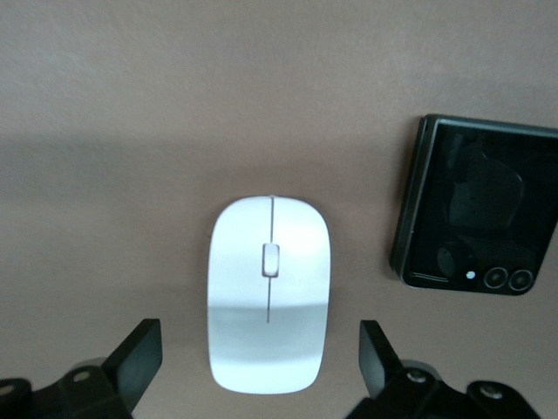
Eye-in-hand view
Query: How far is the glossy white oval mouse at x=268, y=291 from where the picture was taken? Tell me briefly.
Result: 0.151 m, roughly.
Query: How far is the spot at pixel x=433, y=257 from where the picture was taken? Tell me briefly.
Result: 0.165 m, roughly.
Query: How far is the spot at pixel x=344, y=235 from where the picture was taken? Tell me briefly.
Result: 0.172 m, roughly.
